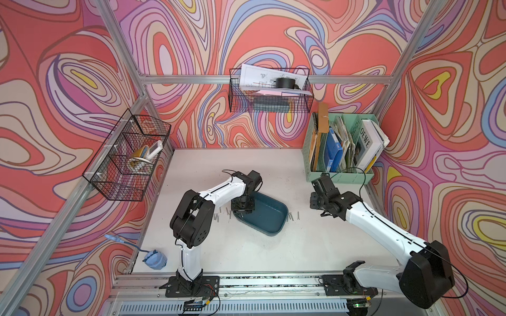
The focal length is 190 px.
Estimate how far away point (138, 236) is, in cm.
92.9
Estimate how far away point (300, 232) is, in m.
0.90
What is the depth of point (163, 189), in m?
1.06
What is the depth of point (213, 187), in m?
0.58
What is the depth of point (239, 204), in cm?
78.6
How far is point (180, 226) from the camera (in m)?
0.51
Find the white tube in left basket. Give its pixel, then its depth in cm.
(154, 150), 75.5 cm
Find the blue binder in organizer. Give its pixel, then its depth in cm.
(334, 157), 95.5 cm
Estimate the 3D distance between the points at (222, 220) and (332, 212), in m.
0.53
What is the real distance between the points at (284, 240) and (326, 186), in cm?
36.4
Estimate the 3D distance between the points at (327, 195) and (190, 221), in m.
0.43
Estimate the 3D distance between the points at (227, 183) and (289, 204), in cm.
46.6
